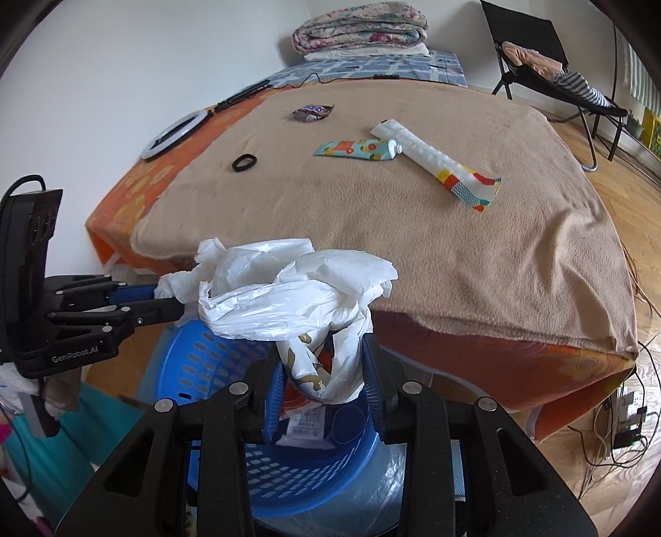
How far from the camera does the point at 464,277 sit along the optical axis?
0.165 metres

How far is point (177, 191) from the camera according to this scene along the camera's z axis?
13.07 inches

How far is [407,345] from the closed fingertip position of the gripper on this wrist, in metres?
0.169

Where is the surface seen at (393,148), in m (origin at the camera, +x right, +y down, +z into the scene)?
(0.074, -0.137, 0.247)

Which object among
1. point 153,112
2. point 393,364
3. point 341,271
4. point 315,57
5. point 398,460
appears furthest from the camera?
point 315,57

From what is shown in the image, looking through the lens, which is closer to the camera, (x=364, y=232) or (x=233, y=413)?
(x=233, y=413)

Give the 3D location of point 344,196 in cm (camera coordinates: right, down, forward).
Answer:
(1.8, -7.5, 23.6)

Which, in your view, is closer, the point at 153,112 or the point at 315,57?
the point at 153,112

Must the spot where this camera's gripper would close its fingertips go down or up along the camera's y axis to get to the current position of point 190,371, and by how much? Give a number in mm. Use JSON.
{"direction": "down", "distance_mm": 85}

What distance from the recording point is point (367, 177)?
0.788 ft

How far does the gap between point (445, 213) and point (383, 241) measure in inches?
2.60

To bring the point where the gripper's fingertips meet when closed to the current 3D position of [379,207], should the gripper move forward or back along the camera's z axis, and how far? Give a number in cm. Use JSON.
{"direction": "forward", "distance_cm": 8.9}

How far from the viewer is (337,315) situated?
11.2 centimetres

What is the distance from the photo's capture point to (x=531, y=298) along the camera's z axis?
146 mm

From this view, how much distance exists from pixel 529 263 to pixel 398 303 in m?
0.121

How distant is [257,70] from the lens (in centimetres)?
96.7

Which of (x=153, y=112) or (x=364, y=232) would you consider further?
(x=153, y=112)

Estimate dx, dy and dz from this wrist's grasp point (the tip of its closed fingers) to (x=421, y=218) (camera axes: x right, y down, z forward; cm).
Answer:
(8.1, -8.4, 7.4)

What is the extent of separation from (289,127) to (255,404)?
0.408 metres

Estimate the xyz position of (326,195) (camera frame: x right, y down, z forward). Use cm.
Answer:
(0.1, -7.8, 24.2)

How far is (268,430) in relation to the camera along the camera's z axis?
0.066 m

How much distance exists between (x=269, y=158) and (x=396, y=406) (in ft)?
1.070

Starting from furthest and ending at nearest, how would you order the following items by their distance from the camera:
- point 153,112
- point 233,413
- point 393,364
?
point 153,112, point 393,364, point 233,413

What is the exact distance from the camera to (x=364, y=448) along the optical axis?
158mm

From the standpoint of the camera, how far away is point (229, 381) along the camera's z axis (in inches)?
13.28

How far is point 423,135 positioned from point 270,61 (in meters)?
1.304

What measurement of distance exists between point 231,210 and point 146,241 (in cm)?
15.0
